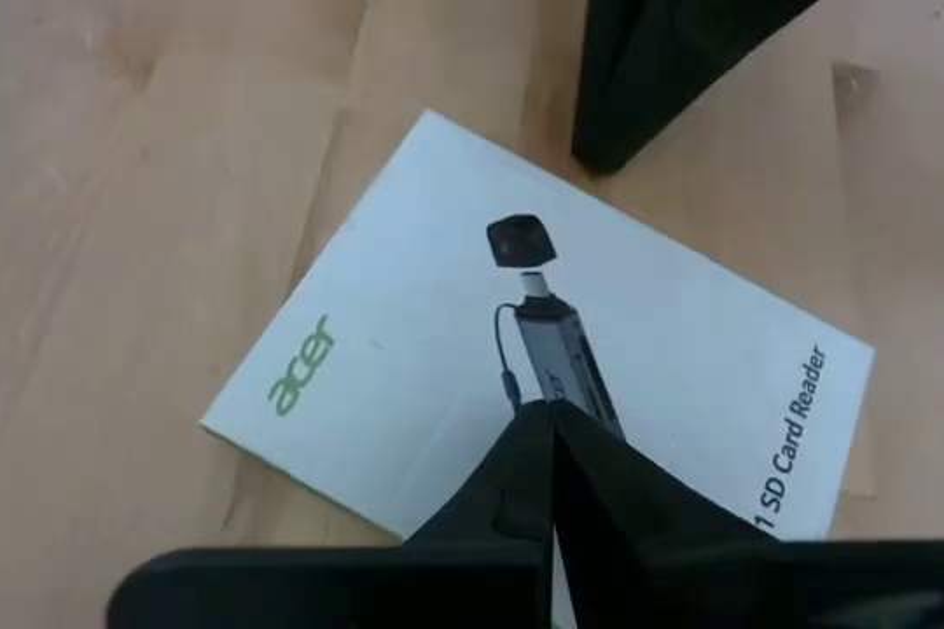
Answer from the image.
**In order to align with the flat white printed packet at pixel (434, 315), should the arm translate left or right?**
Should be left.

